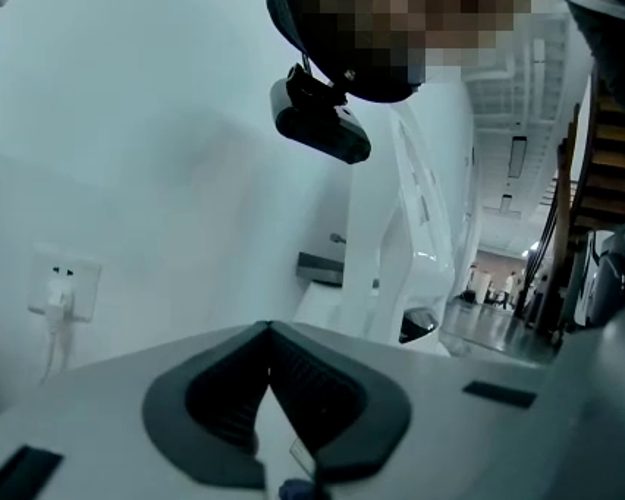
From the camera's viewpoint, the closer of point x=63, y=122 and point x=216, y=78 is point x=63, y=122.
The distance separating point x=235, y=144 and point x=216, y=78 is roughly 101 mm.
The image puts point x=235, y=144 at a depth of 280 mm.
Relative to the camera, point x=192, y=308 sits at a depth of 293 mm.
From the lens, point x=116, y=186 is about 183 mm away.
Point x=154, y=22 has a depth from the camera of 142 mm.
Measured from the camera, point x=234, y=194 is 299 mm away.
